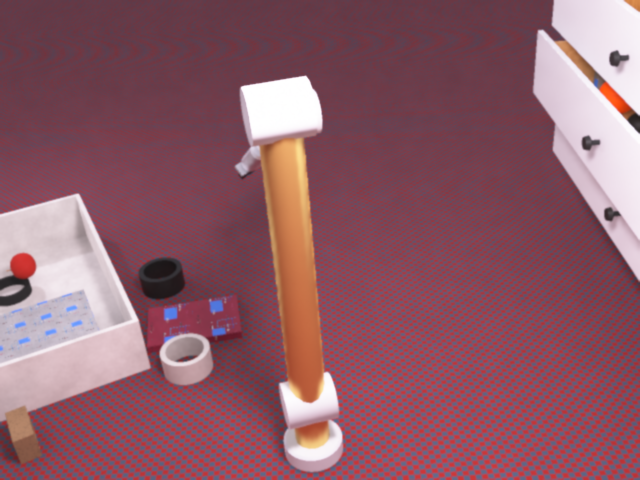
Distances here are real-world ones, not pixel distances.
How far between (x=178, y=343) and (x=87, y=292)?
35.6 cm

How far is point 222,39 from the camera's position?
10.907 ft

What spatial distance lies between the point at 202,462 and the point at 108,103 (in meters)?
1.80

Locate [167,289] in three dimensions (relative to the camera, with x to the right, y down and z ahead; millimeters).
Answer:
(-342, 111, 1717)

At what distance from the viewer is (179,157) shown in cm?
234.8

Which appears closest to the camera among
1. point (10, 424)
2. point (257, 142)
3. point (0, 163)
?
point (257, 142)

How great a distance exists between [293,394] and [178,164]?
1.25 m

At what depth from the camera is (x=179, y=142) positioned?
2443 millimetres

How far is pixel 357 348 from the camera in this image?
1.53 m

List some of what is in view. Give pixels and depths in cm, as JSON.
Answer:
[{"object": "book", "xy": [194, 320], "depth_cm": 162.4}]

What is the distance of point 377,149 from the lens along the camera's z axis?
2292mm

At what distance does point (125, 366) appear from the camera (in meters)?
1.50

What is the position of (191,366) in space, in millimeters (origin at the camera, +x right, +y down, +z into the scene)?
(-245, 241, 1460)

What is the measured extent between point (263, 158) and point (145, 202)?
120.8 cm

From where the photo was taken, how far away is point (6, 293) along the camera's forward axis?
1.79 metres

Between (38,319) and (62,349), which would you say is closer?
(62,349)

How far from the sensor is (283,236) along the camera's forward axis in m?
1.04
